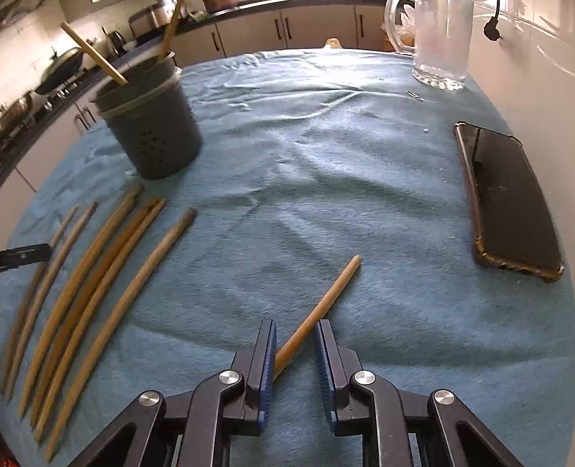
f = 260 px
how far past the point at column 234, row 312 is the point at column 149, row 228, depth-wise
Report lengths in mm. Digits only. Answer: 51
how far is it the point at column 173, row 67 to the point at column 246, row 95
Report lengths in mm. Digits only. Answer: 139
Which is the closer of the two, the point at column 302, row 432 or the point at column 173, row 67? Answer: point at column 302, row 432
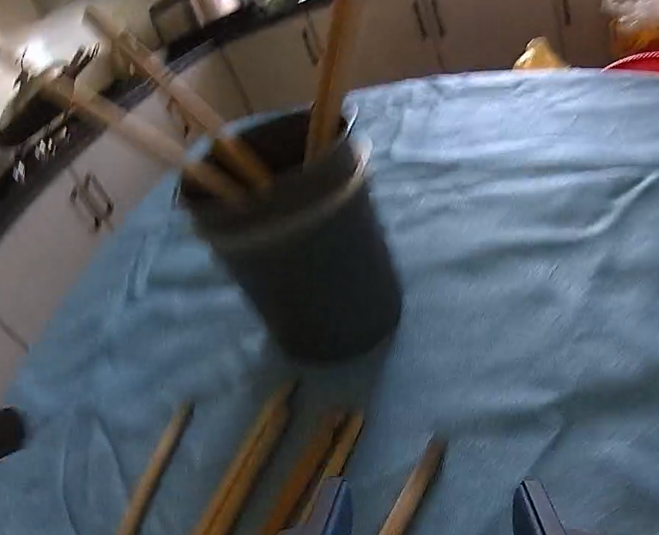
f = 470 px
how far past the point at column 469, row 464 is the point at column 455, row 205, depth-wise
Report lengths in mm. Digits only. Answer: 125
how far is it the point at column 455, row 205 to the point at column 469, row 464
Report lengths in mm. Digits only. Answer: 171
